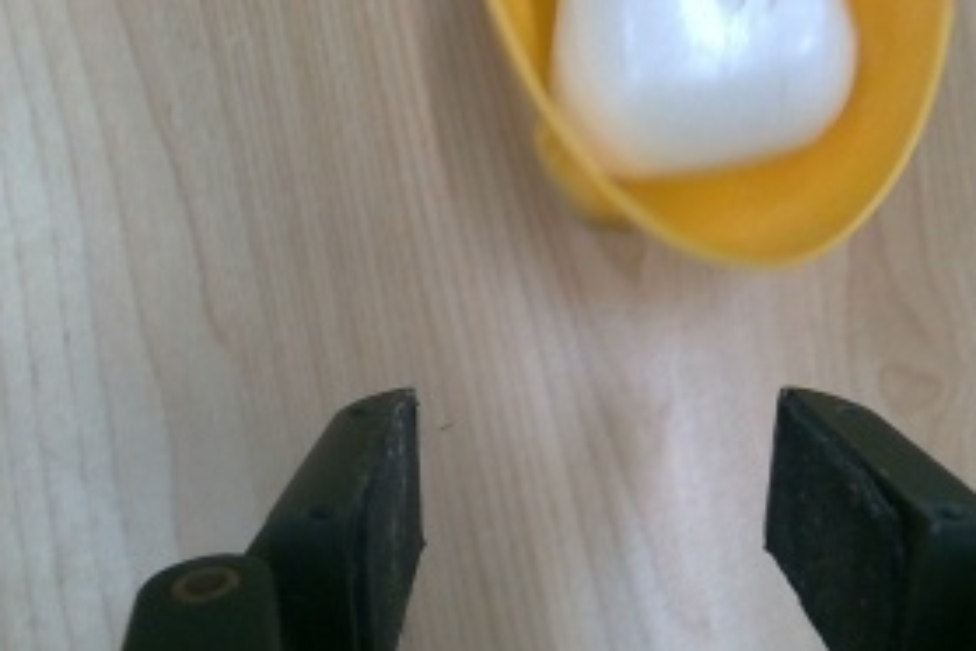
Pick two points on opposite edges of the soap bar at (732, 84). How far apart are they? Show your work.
True span ≈ 5.0 cm
Opposite edges: (550, 84), (851, 84)
Span in the image = 851 - 550 = 301 px
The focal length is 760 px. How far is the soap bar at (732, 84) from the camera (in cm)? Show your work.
Depth = focal length · true span / span in the image = 760 · 5.0 / 301 = 12.6 cm
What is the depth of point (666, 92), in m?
0.120
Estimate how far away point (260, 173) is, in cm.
17.0
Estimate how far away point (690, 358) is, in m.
0.173
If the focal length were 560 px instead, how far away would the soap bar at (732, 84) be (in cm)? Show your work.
Depth = focal length · true span / span in the image = 560 · 5.0 / 301 = 9.3 cm
